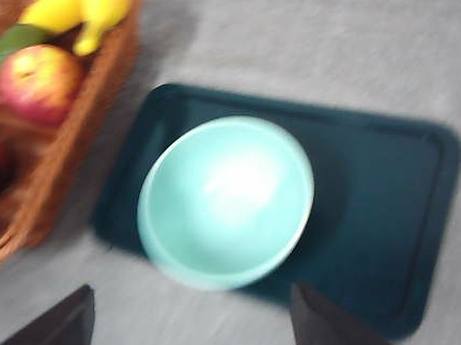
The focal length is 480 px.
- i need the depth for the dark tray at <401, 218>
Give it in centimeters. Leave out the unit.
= 34.1
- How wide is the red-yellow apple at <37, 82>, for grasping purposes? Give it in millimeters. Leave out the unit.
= 70
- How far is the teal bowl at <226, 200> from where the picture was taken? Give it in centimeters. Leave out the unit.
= 38.8
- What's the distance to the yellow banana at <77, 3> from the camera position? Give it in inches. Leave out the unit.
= 17.4
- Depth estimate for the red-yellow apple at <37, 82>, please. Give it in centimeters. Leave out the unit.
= 41.8
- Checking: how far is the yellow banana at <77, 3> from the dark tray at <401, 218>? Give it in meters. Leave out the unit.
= 0.330
